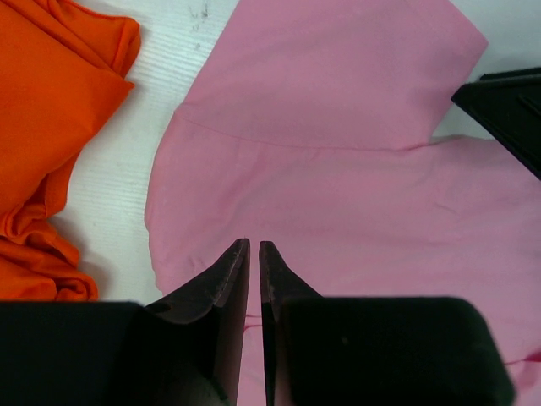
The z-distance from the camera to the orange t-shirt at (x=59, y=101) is 20.5 cm.
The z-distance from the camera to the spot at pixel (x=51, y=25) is 19.2 cm.
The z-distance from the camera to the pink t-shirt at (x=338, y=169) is 27.8 cm.
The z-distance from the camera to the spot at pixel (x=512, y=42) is 26.1 cm.
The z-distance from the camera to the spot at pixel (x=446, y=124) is 27.6 cm.
